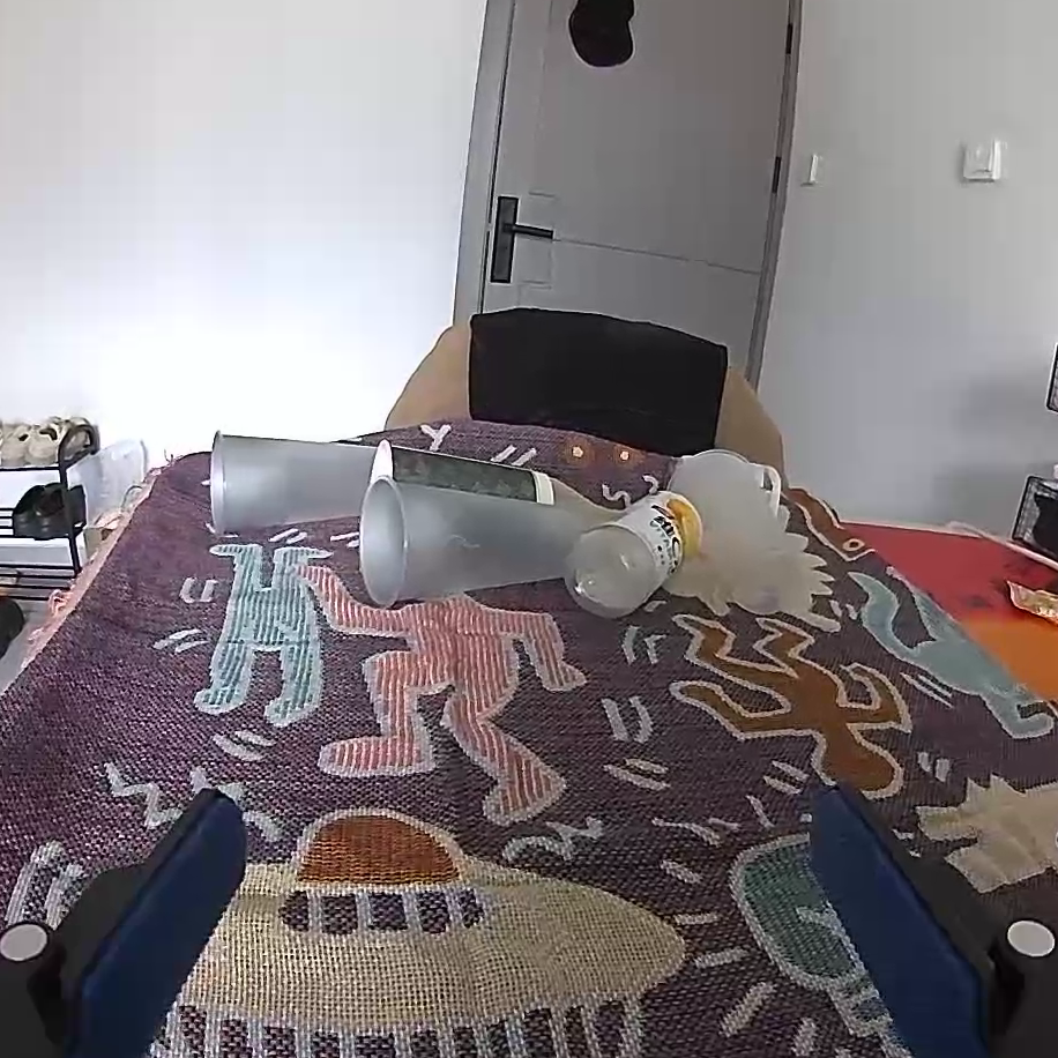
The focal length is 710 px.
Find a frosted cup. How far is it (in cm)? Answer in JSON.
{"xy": [266, 481], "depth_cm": 53.9}
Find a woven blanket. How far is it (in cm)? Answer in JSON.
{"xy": [528, 1007], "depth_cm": 22.0}
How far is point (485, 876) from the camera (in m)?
0.274
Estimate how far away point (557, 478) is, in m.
0.699
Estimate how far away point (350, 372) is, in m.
1.817
